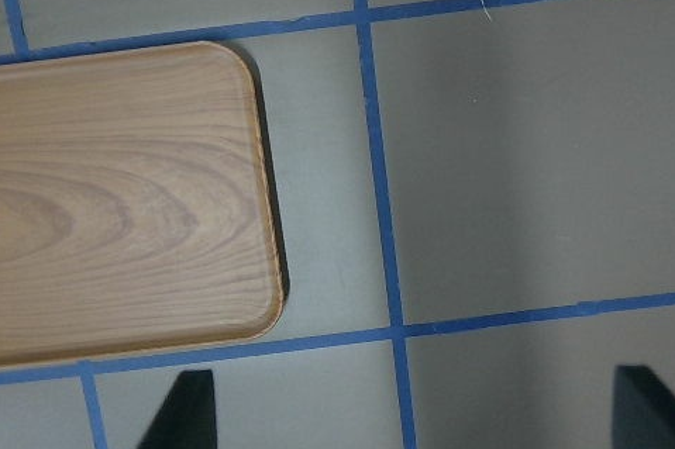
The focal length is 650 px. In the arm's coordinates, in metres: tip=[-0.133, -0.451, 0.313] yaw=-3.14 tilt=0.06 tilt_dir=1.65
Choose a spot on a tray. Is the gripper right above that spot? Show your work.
Tray: at (88, 197)
Going straight down, the gripper lands at: (374, 157)
Error right in the picture ≈ -0.210 m
Error up in the picture ≈ -0.028 m
Picture right, in the arm's axes = (cos(yaw), sin(yaw)) = (cos(-3.14), sin(-3.14)) = (-1.000, -0.002)
Picture up, in the arm's axes = (-sin(yaw), cos(yaw)) = (0.002, -1.000)
Move = error right · picture right + error up · picture up = -0.210 · (-1.000, -0.002) + (-0.028) · (0.002, -1.000) = (0.210, 0.028) m
New position = tip + move = (-0.133, -0.451) + (0.210, 0.028) = (0.077, -0.423) m
Length of the move = √(0.210² + 0.028²) = 0.212 m
Lined up (within 0.02 m)? 0.212 ≥ 0.02, so no
